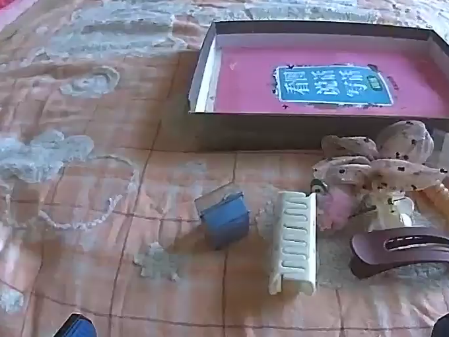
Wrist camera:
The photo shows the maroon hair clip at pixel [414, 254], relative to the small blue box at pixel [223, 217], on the right.
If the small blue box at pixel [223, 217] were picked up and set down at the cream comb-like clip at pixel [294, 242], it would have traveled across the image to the right.
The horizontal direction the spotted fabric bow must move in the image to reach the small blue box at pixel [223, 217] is left.
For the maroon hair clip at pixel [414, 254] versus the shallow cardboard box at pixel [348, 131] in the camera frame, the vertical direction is down.
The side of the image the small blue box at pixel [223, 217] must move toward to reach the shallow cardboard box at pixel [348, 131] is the right.
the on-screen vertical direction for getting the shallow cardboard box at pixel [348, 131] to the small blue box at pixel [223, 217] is down
